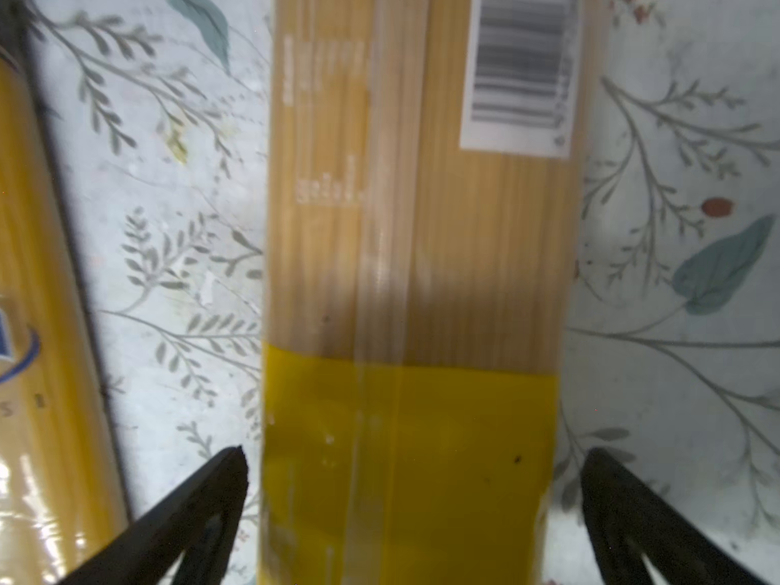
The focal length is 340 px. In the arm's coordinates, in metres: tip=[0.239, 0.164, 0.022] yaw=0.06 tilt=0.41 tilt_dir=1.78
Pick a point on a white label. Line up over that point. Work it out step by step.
White label: at (528, 11)
Where the gripper would land: (409, 467)
Error right in the image ~ 0.026 m
Error up in the image ~ 0.104 m
Image right, in the arm's axes = (cos(yaw), sin(yaw)) = (cos(0.06), sin(0.06)) = (0.998, 0.060)
Image up, in the arm's axes = (-sin(yaw), cos(yaw)) = (-0.060, 0.998)
Move = error right * image right + error up * image up = 0.026 * (0.998, 0.060) + 0.104 * (-0.060, 0.998) = (0.020, 0.105) m
New position = tip + move = (0.239, 0.164) + (0.020, 0.105) = (0.259, 0.269) m
Length of the move = sqrt(0.020**2 + 0.105**2) = 0.107 m
Lined up to begin with (within 0.02 m)? 0.107 >= 0.02, so no
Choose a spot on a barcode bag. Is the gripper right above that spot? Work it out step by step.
Barcode bag: at (433, 77)
Where the gripper would land: (409, 467)
Error right in the image ~ 0.005 m
Error up in the image ~ 0.091 m
Image right, in the arm's axes = (cos(yaw), sin(yaw)) = (cos(0.06), sin(0.06)) = (0.998, 0.060)
Image up, in the arm's axes = (-sin(yaw), cos(yaw)) = (-0.060, 0.998)
Move = error right * image right + error up * image up = 0.005 * (0.998, 0.060) + 0.091 * (-0.060, 0.998) = (0.000, 0.091) m
New position = tip + move = (0.239, 0.164) + (0.000, 0.091) = (0.239, 0.255) m
Length of the move = sqrt(0.000**2 + 0.091**2) = 0.091 m
Lined up (within 0.02 m)? 0.091 >= 0.02, so no
